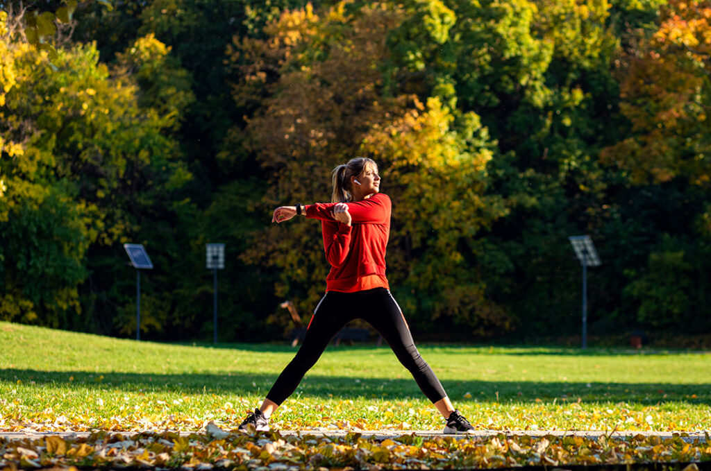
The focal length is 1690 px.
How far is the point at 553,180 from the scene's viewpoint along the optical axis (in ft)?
196

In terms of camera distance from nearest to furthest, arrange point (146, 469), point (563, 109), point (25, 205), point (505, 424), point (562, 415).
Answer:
point (146, 469) → point (505, 424) → point (562, 415) → point (25, 205) → point (563, 109)

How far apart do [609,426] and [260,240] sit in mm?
44846

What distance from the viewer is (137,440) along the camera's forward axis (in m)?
9.98

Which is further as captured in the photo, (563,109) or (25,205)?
(563,109)

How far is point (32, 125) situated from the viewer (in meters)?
51.1

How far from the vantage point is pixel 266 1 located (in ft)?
209

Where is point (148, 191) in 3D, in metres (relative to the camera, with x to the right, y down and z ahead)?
(-7.60, -1.63, 62.31)

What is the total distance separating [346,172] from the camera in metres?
11.5

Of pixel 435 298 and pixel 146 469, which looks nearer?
pixel 146 469

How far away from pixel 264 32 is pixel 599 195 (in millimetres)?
14015

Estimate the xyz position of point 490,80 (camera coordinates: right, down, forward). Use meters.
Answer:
(4.68, -5.40, 58.75)

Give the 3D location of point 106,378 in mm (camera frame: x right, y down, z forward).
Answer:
(-3378, 1941, 22984)

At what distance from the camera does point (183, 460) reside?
29.6 ft

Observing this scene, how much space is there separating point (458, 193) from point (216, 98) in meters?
14.3

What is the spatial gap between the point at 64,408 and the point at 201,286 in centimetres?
4671

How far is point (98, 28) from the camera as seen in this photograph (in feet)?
215

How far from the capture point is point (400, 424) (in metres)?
12.4

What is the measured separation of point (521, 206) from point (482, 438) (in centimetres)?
4943

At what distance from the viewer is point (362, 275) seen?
1099 centimetres

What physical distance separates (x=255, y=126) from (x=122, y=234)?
21.0ft

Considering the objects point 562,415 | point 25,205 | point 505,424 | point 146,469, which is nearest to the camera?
point 146,469

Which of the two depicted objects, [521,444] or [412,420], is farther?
[412,420]
